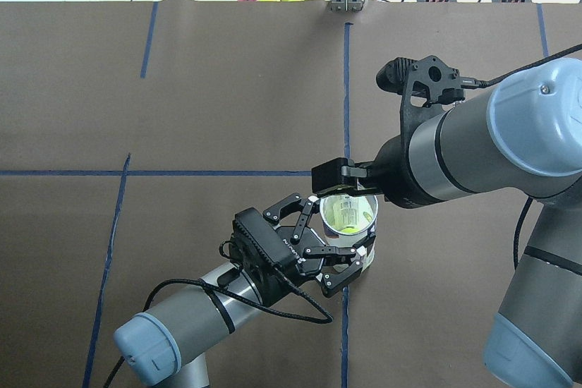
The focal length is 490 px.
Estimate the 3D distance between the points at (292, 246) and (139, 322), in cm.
19.7
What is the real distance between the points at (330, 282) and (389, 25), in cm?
64.9
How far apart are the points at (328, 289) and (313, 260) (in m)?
0.041
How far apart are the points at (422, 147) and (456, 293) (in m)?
0.456
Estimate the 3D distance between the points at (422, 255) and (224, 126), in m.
0.442
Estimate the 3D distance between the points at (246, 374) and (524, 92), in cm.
61.6
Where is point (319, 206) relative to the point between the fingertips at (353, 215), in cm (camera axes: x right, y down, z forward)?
-4.4, -1.1, -3.0
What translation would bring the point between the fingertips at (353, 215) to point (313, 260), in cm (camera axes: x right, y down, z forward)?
-5.0, 5.9, -5.8
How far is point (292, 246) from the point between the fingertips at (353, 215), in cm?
10.3
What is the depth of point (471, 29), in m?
1.018
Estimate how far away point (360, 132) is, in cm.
93.0
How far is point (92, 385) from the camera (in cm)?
76.4
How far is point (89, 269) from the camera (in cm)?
82.8
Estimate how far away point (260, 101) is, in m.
0.947
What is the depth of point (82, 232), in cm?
85.3
